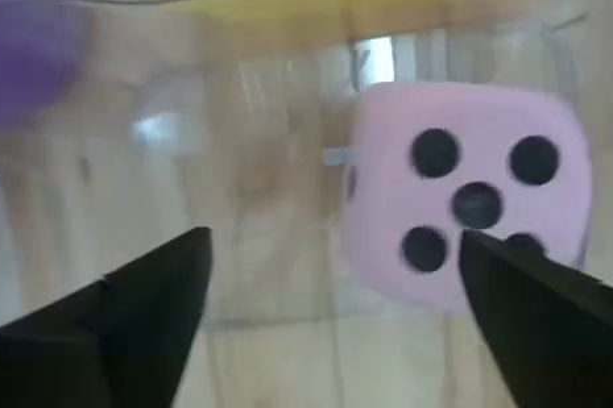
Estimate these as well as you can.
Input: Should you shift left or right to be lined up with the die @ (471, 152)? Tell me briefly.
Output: Relative to my fingers, the die @ (471, 152) is on my right.
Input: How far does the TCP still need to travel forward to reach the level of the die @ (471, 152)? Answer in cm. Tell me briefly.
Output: For the fingertips to be even with the die @ (471, 152), the arm must advance 3.4 cm.
